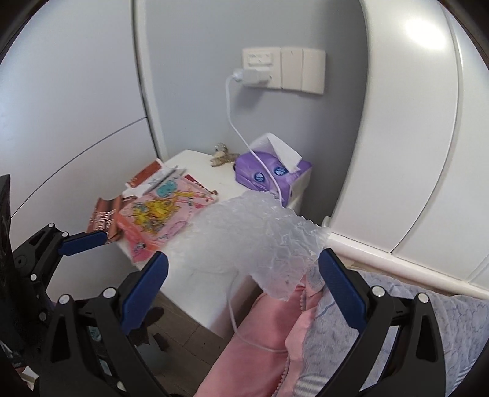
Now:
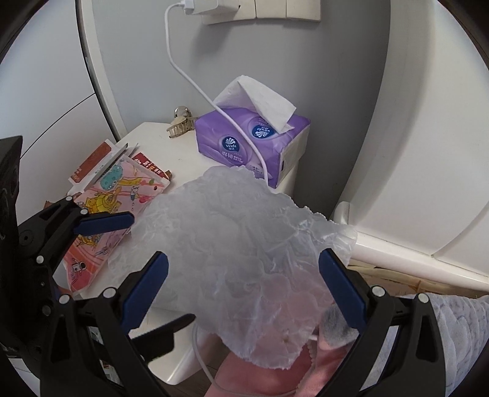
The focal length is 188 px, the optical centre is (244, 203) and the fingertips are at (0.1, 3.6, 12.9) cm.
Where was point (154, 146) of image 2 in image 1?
[199, 171]
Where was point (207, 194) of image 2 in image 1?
[246, 204]
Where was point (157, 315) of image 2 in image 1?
[206, 274]
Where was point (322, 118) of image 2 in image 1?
[322, 161]
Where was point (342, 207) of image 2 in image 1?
[325, 219]
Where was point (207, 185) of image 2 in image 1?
[246, 200]
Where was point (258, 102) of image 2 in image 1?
[279, 152]
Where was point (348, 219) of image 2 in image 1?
[328, 225]
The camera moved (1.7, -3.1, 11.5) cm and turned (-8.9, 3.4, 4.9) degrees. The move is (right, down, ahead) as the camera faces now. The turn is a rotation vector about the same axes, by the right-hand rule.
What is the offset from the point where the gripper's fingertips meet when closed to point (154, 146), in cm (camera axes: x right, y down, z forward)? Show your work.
Same point in image 1: (199, 171)
Lens distortion: too large to triangulate
Estimated depth ≈ 28.1 cm
Right of the camera ≈ -15.1 cm
Down from the camera ≈ -9.6 cm
Offset = (right, down, depth) - fingertips = (-15.1, -9.6, 28.1) - (0.1, 3.6, 12.9) = (-15.2, -13.2, 15.2) cm
Would closing now pinch that exact spot? no
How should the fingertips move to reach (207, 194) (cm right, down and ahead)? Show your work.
Same point in image 1: (246, 204)
Lens distortion: small
With the camera's turn undone = (246, 204) rotated by (8.9, -3.4, -4.9) degrees = (234, 175)
Parallax in x = 234 - 207 = 27 px
Pixels from centre = 234 - 244 = -10 px
Depth = (focal length · move right - pixels from centre · move ahead) / parallax = (188 · 1.7 - (-10) · 11.5) / 27 = (319.6 - (-115)) / 27 = 434.6 / 27 = 16.1 cm
Right of the camera = (x - centre x) · depth / focal length = (207 - 244) · 16.1 / 188 = -3.2 cm
Down from the camera = (y - centre y) · depth / focal length = (194 - 203) · 16.1 / 188 = -0.8 cm
Offset = (right, down, depth) - fingertips = (-3.2, -0.8, 16.1) - (0.1, 3.6, 12.9) = (-3.3, -4.4, 3.2) cm
Would closing now pinch that exact spot? no
